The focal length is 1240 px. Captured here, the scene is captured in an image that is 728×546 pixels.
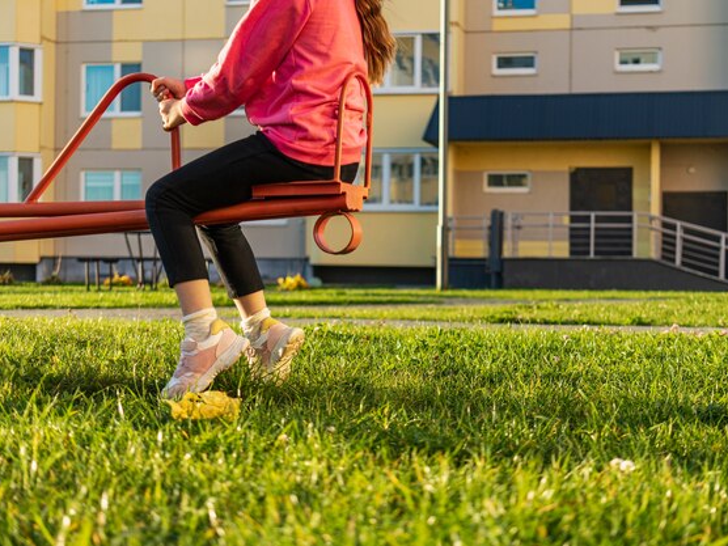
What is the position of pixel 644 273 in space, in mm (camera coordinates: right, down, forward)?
(5594, 0, 24738)

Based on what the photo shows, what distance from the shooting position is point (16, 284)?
865 inches

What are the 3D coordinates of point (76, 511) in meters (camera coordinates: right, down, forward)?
(-0.56, 0.47, 2.44)

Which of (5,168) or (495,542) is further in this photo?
(5,168)

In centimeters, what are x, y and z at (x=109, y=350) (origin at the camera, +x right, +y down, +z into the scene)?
(-115, 35, 559)

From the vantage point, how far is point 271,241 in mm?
29130

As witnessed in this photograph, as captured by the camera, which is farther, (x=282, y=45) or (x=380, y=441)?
(x=282, y=45)

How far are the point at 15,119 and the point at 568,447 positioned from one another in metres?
27.7

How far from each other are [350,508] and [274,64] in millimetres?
2385

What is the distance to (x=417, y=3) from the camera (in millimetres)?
28216

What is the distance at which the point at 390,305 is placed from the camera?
13929 millimetres

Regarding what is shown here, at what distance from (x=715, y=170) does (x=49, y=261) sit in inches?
620

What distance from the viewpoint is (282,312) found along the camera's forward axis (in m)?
11.7

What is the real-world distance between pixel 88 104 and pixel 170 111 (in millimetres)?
26381

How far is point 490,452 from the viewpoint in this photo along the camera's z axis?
3.04m

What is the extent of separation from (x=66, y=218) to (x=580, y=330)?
4.28 metres

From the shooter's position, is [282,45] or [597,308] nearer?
[282,45]

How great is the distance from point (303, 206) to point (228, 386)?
2.25ft

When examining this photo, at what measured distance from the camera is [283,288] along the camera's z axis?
20003mm

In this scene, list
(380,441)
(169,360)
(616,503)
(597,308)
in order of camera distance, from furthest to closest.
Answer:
(597,308), (169,360), (380,441), (616,503)

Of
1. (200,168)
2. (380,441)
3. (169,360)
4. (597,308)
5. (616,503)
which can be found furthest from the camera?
(597,308)

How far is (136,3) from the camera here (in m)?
30.2

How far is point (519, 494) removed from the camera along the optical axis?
2.50m
